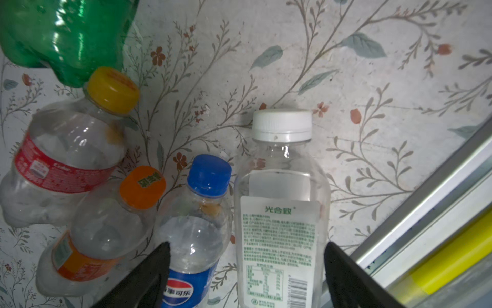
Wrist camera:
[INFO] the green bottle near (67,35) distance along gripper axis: 6.9 centimeters.
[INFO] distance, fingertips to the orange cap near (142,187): 9.3 centimeters.
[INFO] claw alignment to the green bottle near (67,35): Left: 11.2 centimeters, up: 10.1 centimeters.
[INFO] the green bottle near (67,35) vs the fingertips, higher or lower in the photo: Higher.
